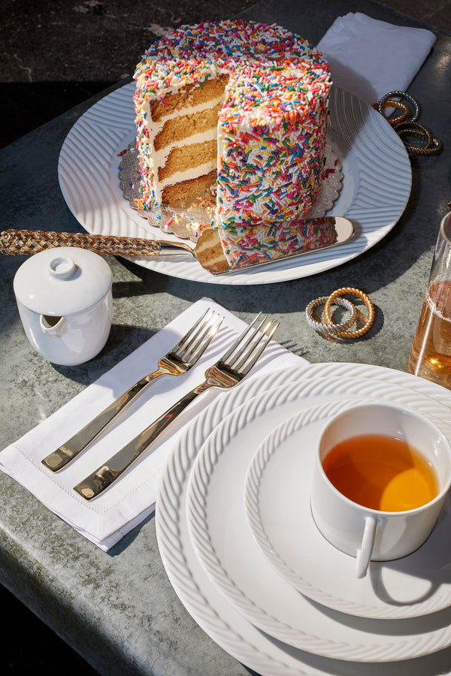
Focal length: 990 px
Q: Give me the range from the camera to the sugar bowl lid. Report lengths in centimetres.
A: About 69.8cm.
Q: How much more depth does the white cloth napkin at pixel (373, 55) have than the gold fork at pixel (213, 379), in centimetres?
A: About 31.7cm.
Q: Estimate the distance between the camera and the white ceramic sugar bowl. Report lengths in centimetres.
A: About 68.9cm.
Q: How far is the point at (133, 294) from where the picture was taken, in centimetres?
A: About 81.0cm.
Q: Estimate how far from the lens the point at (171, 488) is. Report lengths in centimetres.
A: About 63.8cm.
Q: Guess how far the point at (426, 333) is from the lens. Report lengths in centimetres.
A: About 72.3cm.
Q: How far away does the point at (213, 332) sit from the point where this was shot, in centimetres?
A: About 75.6cm.
